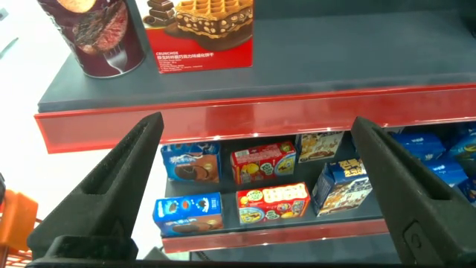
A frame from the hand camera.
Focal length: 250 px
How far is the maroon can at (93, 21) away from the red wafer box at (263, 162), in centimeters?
Close to 35.0 centimeters.
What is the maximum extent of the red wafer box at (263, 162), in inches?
It comes to about 4.8 inches.
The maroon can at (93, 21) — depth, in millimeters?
I'd estimate 185 millimeters.
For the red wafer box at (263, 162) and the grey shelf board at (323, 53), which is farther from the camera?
The red wafer box is more distant.
